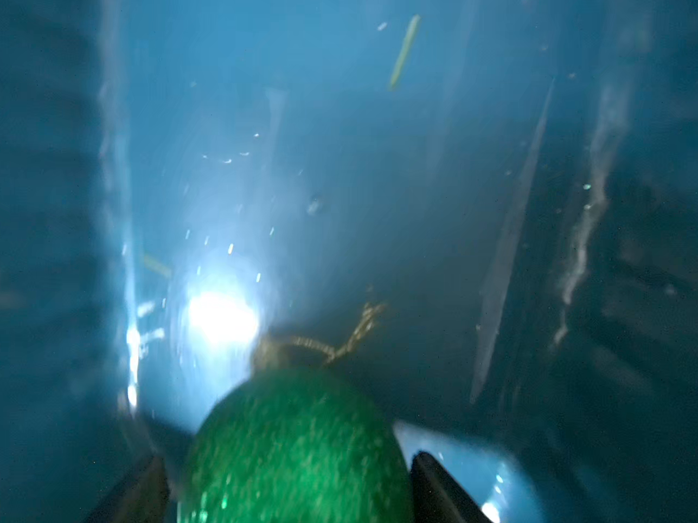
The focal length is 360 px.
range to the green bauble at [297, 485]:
2.9 in
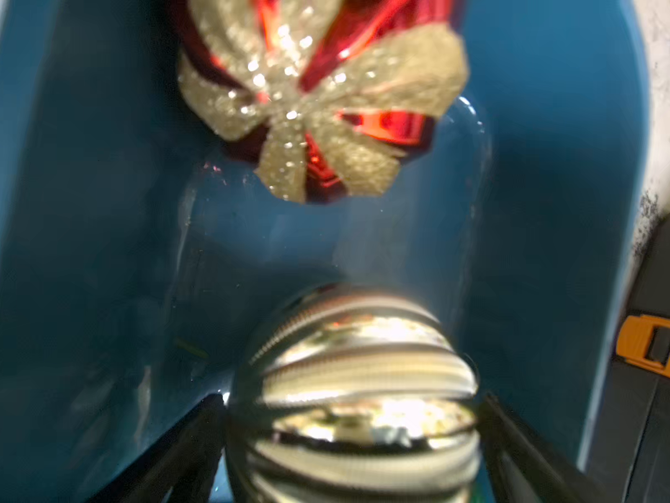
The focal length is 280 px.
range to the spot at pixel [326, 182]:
2.7 in
